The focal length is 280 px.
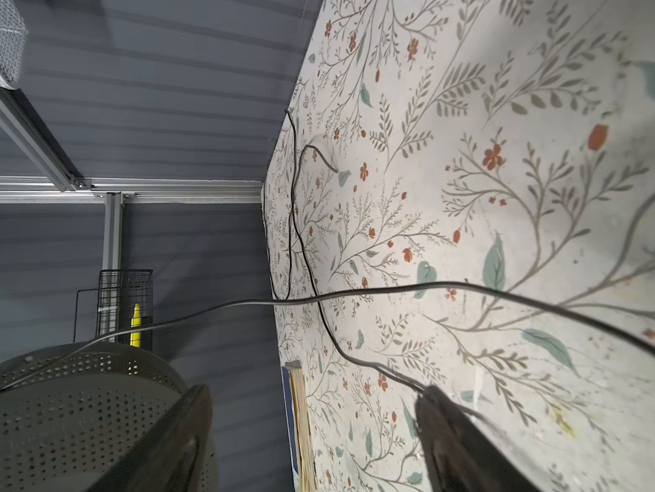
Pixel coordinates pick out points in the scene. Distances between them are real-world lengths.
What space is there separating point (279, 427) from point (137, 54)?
76.7cm

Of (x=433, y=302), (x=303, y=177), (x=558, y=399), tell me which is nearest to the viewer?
(x=558, y=399)

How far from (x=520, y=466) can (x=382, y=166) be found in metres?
0.219

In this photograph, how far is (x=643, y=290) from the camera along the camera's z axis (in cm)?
11.8

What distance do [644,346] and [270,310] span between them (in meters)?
0.723

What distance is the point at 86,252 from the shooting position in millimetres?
646

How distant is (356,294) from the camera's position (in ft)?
1.065

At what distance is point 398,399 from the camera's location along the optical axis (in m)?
0.267

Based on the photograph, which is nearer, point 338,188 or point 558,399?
point 558,399

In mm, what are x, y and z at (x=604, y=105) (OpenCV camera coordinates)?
(117, -55, 124)

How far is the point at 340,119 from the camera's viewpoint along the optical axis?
1.113 feet

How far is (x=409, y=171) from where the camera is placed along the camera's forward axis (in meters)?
0.235

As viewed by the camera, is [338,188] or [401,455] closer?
[401,455]

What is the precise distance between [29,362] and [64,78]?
0.442 meters

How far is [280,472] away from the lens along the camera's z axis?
0.674 m

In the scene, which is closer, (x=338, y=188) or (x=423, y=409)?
(x=423, y=409)

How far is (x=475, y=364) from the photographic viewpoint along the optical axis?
190 mm

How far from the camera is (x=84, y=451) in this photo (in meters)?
0.216

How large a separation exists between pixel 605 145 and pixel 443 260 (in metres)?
0.104

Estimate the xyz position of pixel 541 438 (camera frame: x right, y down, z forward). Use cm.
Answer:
(11.2, 9.5, 15.6)

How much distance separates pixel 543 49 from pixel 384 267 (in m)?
0.180

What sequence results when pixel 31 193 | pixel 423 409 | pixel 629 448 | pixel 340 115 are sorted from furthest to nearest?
pixel 31 193 > pixel 340 115 > pixel 629 448 > pixel 423 409

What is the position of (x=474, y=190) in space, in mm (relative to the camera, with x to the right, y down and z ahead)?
(92, -33, 182)
